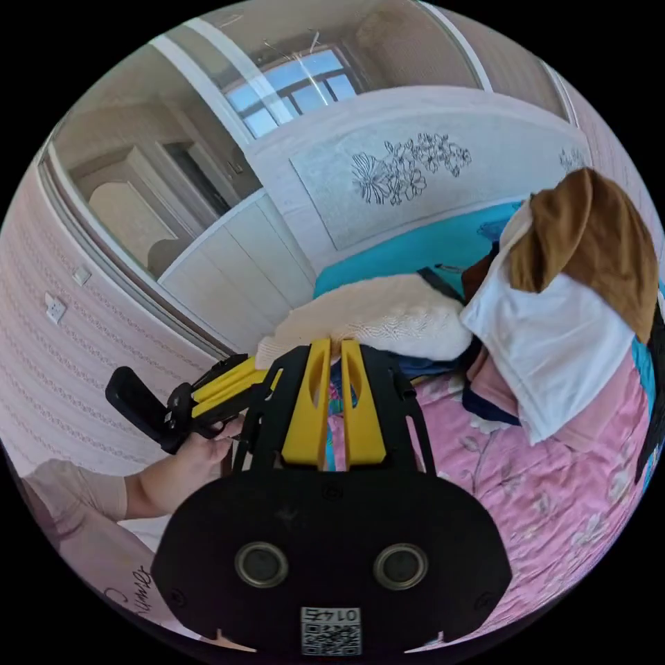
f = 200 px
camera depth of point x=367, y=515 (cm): 3.8
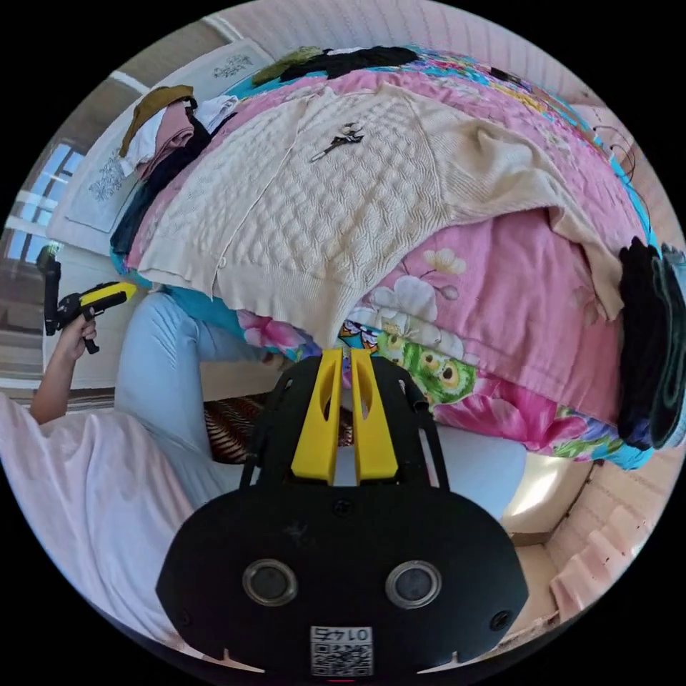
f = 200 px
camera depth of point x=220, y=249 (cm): 32.4
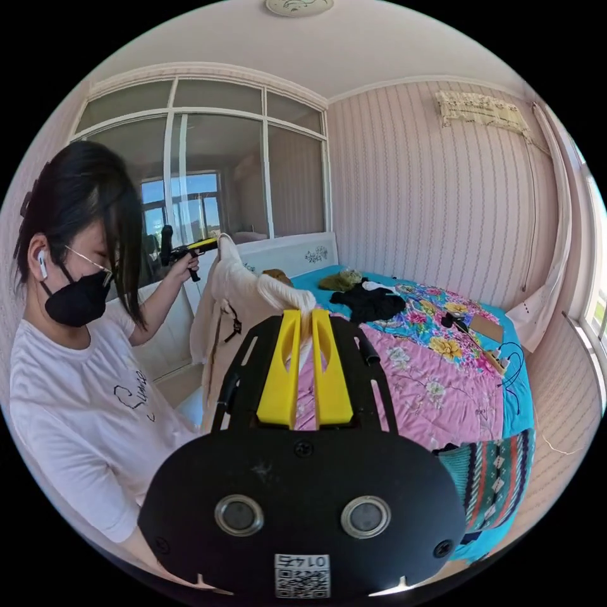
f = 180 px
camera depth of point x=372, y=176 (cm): 192.9
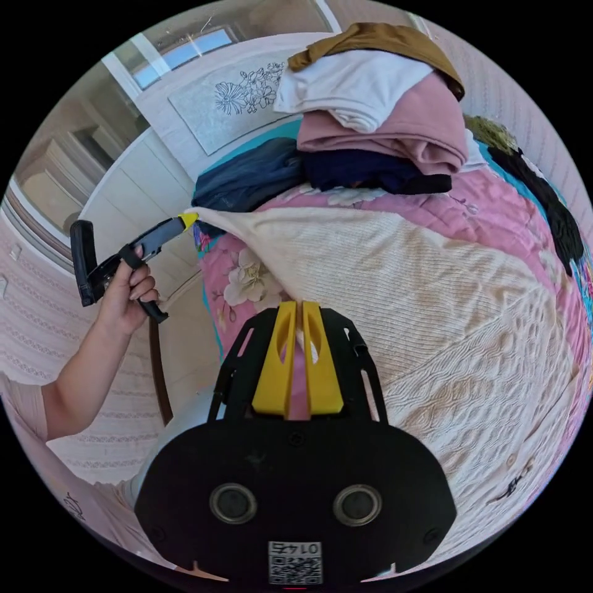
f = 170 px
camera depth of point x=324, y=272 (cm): 26.6
